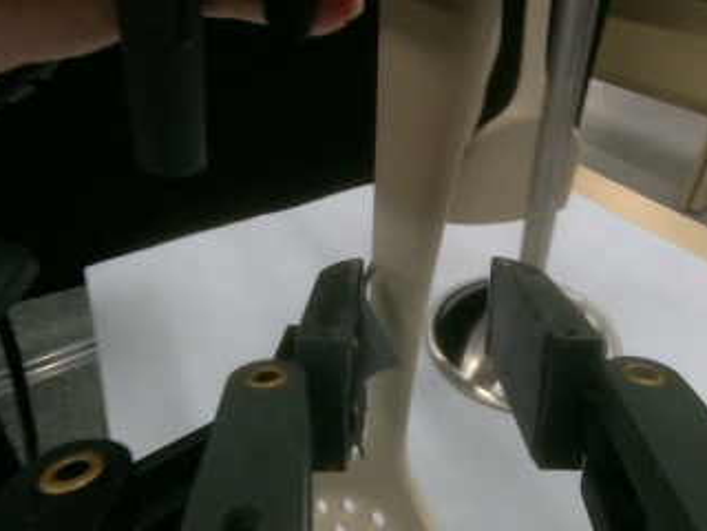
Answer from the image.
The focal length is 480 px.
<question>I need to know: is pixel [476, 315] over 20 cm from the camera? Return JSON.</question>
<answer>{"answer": true}</answer>
